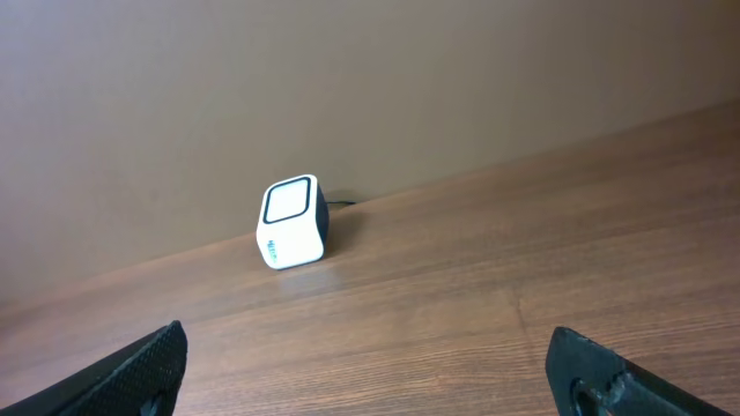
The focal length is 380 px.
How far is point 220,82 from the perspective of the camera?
569mm

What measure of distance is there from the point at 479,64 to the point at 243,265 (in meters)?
0.463

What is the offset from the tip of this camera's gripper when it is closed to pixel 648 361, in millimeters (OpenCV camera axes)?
(193, 71, 160)

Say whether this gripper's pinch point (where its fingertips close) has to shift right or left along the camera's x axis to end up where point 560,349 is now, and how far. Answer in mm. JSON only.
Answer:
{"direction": "right", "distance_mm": 46}

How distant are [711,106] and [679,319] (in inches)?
17.78

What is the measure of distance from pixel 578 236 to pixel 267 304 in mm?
365

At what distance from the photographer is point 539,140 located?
0.585m

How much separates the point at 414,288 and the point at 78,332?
52.6cm

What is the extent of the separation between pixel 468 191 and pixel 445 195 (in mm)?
35

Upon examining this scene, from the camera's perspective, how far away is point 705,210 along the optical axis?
14.31 inches

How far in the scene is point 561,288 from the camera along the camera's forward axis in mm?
336

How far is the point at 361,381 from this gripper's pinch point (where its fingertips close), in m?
0.248

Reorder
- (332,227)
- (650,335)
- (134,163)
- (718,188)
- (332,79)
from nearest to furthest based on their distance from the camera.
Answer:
1. (650,335)
2. (718,188)
3. (332,79)
4. (332,227)
5. (134,163)

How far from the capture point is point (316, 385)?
329mm

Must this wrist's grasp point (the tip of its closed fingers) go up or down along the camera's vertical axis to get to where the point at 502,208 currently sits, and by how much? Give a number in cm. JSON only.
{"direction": "up", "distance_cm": 3.2}

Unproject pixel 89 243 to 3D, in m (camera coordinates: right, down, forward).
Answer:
(-0.535, 0.071, 0.719)

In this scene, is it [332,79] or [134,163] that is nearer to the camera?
[332,79]

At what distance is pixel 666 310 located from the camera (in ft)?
0.930

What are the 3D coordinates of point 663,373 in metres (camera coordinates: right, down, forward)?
(0.195, 0.110, 0.244)

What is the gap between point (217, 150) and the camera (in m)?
0.620

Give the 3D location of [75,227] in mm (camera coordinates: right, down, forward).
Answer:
(-550, 39, 703)

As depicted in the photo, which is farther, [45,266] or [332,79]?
[45,266]

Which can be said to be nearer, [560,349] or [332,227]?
[560,349]

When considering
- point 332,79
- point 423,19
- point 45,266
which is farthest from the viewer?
point 45,266

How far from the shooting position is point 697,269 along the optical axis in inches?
12.08

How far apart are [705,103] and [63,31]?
950 mm

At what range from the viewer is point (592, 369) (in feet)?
0.249
